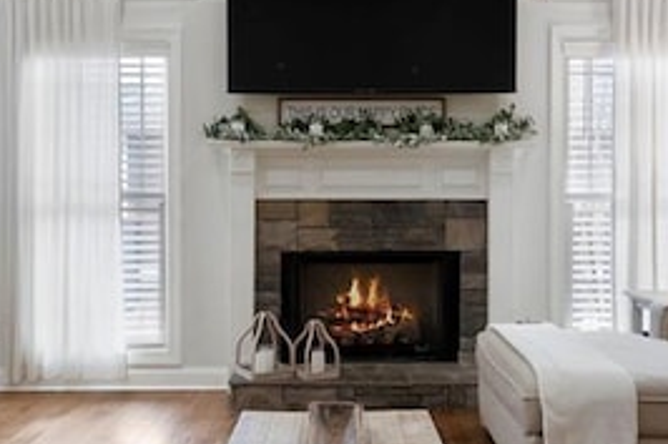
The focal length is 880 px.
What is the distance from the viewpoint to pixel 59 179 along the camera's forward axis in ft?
16.3

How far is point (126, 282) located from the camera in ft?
16.7

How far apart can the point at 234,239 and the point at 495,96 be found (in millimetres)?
1700

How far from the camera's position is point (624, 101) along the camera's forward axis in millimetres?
4899

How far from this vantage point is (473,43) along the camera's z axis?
15.8 feet

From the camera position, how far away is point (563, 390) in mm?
3166

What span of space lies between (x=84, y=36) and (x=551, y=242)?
290cm

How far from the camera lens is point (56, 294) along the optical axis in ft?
16.4

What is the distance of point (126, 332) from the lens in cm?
508

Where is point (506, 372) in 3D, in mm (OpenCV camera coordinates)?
(707, 614, 3613)

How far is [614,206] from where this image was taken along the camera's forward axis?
16.3ft

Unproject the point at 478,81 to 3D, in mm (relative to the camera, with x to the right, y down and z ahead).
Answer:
(806, -787, 4829)

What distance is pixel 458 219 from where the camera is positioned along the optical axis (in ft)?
16.4

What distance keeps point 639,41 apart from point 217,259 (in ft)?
8.88

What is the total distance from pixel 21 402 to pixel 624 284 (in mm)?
3403

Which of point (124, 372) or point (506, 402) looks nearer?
point (506, 402)

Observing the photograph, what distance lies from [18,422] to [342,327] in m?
1.79

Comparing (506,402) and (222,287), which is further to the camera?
(222,287)

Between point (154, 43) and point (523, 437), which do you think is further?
point (154, 43)

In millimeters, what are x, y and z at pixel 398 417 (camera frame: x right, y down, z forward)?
(222, 670, 3047)

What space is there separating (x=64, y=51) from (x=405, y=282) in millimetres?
2355
